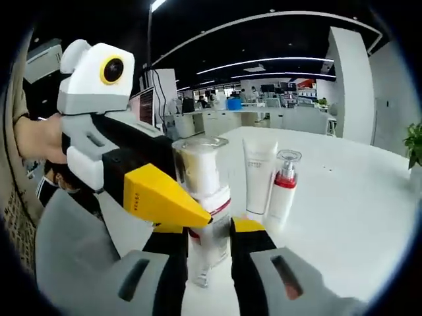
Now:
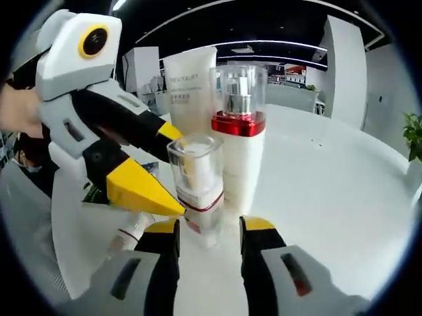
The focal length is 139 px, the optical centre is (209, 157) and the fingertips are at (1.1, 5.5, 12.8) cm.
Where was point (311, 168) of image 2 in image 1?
[322, 190]
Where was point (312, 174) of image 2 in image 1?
[323, 195]
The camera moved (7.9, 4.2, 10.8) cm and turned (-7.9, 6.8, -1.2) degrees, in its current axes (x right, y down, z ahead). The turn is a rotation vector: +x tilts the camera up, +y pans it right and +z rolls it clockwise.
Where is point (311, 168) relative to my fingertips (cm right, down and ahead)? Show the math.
In image 1: (322, 190)
Lens distortion: too large to triangulate
Depth by eye: about 23.2 cm
Right of the camera: about 21.1 cm
Down from the camera: about 2.3 cm
From the fingertips = (right, down, depth) - fingertips = (21.1, 2.3, 23.2) - (1.1, 5.5, 12.8) = (20.0, -3.2, 10.4) cm
If I closed now, would that point be between the fingertips? no
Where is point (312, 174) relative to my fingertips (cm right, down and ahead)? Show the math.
In image 1: (323, 195)
Lens distortion: too large to triangulate
Depth by eye: about 21.5 cm
Right of the camera: about 20.1 cm
Down from the camera: about 3.4 cm
From the fingertips = (right, down, depth) - fingertips = (20.1, 3.4, 21.5) - (1.1, 5.5, 12.8) = (19.0, -2.1, 8.7) cm
If I closed now, would that point be between the fingertips? no
